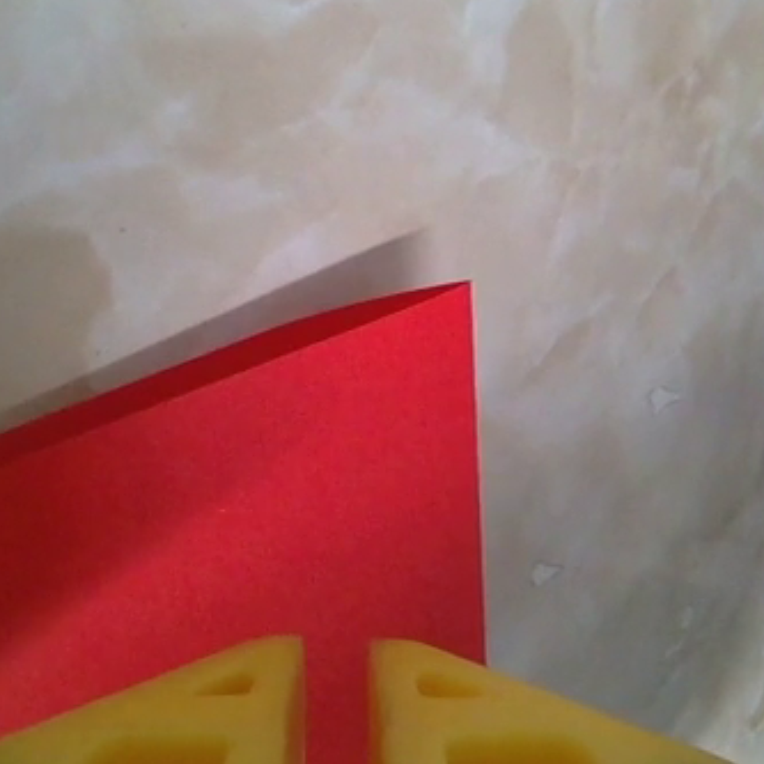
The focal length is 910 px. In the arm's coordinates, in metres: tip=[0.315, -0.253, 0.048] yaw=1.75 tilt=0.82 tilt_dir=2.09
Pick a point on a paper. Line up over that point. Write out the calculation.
Paper: pixel (184, 508)
Going straight down, the gripper lands at: (187, 601)
Offset right in the picture ≈ -0.001 m
Offset up in the picture ≈ 0.013 m
Picture right, in the arm's axes = (cos(yaw), sin(yaw)) = (cos(1.75), sin(1.75)) = (-0.178, 0.984)
Picture up, in the arm's axes = (-sin(yaw), cos(yaw)) = (-0.984, -0.178)
Move = offset right · picture right + offset up · picture up = -0.001 · (-0.178, 0.984) + 0.013 · (-0.984, -0.178) = (-0.013, -0.003) m
Target = tip + move = (0.315, -0.253) + (-0.013, -0.003) = (0.302, -0.256) m
Length of the move = √((-0.013)² + (-0.003)²) = 0.013 m
Already lined up (within 0.02 m)? 0.013 < 0.02, so yes
